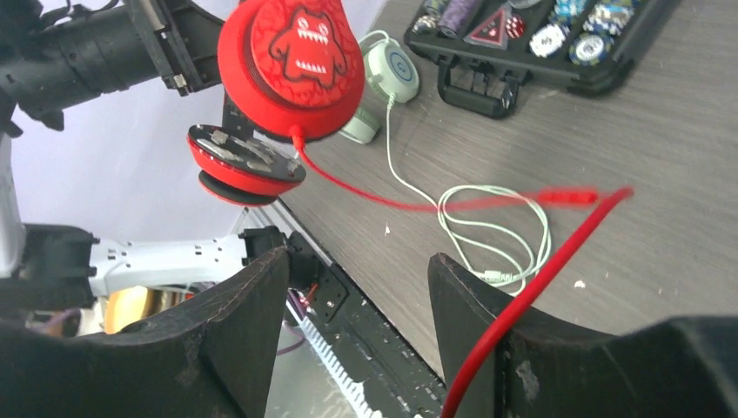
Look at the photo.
The camera sees the spot at x=452, y=214 at a depth of 0.525 meters.
A string stretched from the spot at x=57, y=187 to the spot at x=592, y=109 would measure 0.849 meters.
The photo places the spot at x=371, y=273 at a depth of 0.594 meters.
Looking at the spot at x=452, y=356 and the spot at x=57, y=187, the one further back is the spot at x=57, y=187.
In this image, the depth of the spot at x=434, y=270 is roughly 0.133 meters.
Measured point to point, the spot at x=452, y=214 and the spot at x=434, y=270 are 0.404 meters apart.
The real-world distance between the spot at x=371, y=273 and the spot at x=498, y=250 is approximately 0.216 meters.
The distance between the lens and the spot at x=592, y=109 is 0.439 meters.
